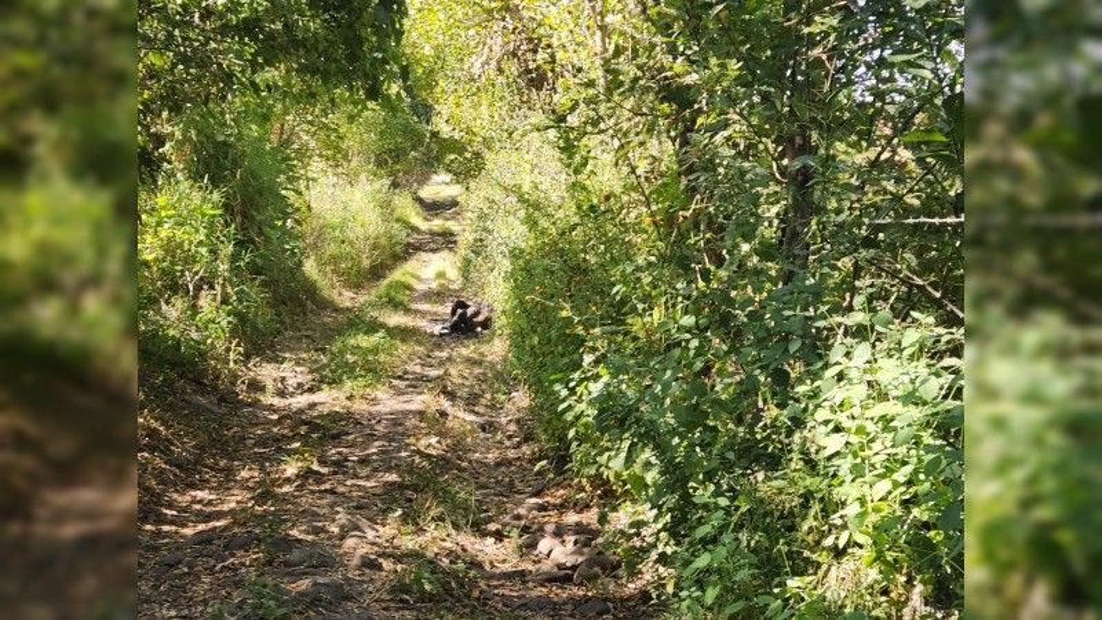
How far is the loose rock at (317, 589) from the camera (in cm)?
417.6
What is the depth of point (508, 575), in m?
4.926
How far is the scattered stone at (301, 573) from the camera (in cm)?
439.1
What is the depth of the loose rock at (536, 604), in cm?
453.1
